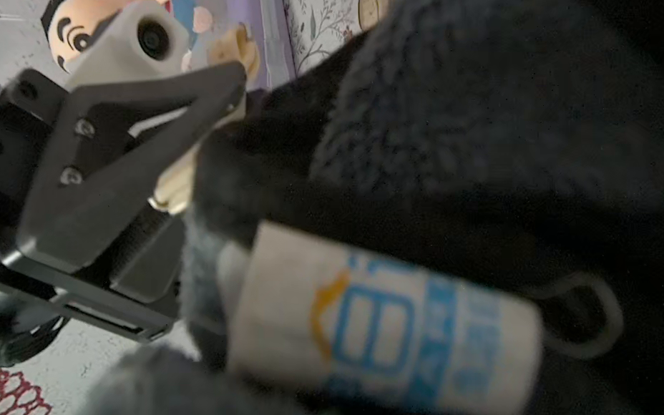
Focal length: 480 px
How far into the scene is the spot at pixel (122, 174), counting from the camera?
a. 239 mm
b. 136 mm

b. 136 mm

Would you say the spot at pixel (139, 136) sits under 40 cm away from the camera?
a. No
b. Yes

b. Yes

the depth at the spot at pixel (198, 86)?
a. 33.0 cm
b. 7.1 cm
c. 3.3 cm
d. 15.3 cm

d. 15.3 cm

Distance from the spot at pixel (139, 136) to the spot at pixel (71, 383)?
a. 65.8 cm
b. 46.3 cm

a. 65.8 cm

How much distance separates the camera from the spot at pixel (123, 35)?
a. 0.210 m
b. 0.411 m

a. 0.210 m

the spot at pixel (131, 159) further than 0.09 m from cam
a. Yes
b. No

a. Yes

